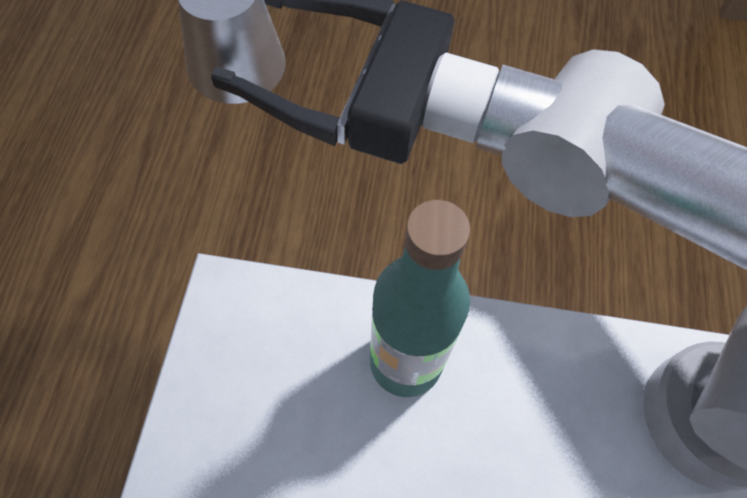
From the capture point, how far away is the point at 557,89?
42.6 cm

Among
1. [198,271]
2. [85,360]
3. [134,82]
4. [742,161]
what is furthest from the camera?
[134,82]

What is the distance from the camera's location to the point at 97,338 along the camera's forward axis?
141.8 cm

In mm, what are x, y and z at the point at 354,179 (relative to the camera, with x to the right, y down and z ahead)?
(-50, -183, 1622)

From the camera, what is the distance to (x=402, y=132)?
0.421 m

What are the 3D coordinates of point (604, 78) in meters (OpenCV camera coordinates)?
(0.158, -0.116, 0.420)

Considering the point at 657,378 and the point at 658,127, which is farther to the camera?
the point at 657,378

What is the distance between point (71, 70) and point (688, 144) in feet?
5.921

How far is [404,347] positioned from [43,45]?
1.854 m

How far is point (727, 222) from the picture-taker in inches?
13.43

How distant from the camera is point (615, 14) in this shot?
190.4cm

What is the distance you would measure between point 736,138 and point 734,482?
1.547 metres

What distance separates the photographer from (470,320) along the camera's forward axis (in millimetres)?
520

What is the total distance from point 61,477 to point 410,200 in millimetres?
1009

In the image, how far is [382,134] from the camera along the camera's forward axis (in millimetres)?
429

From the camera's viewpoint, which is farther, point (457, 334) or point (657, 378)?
point (657, 378)

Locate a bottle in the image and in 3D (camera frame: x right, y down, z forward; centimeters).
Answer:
(420, 302), at (2.6, 2.9, 34.0)

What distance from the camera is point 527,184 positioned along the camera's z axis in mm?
458
